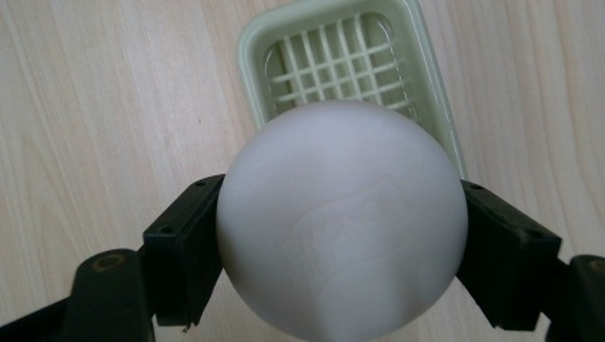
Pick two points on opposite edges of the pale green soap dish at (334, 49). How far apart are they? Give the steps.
Actual size ≈ 8.7 cm
Edge pixels: (246, 89), (443, 89)
Size in the image = 443 − 246 = 197 px
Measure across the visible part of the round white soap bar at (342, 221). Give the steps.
Actual size ≈ 6.0 cm
Edge pixels: (217, 221), (465, 221)
Size in the image = 465 − 217 = 248 px
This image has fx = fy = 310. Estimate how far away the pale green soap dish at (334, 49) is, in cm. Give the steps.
Depth = focal length × actual size / size in the image = 310 × 8.7 / 197 = 13.7 cm
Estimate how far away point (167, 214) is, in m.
0.072
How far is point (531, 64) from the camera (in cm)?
16.6
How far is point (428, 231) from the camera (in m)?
0.069
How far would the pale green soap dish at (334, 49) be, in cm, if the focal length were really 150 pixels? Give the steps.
Depth = focal length × actual size / size in the image = 150 × 8.7 / 197 = 6.6 cm
